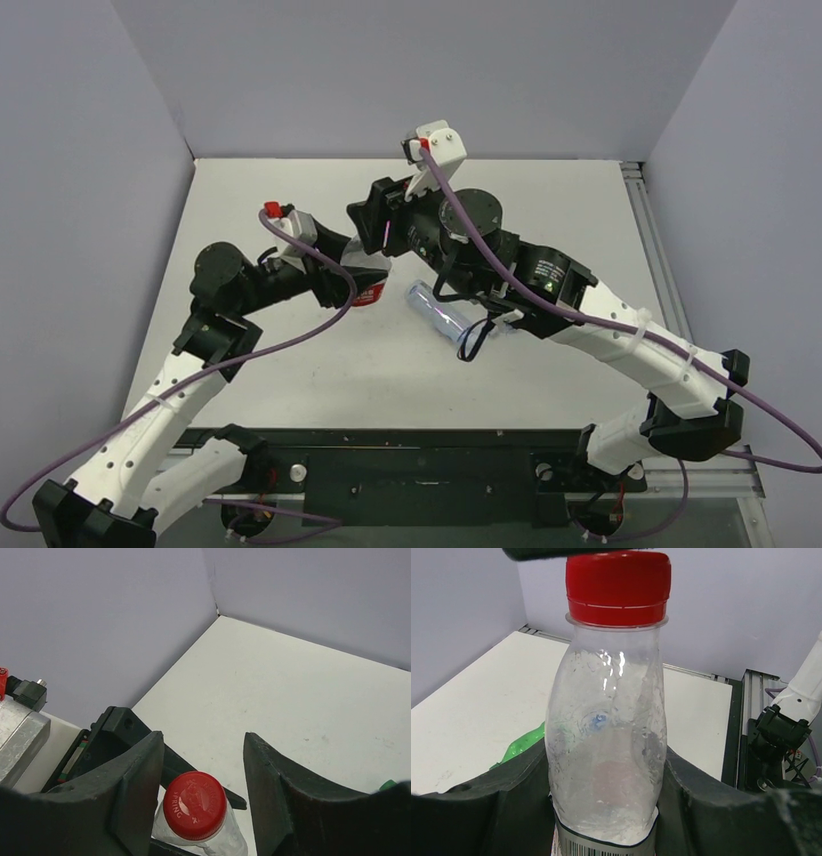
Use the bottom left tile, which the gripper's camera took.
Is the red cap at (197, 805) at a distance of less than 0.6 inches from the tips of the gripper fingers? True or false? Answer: False.
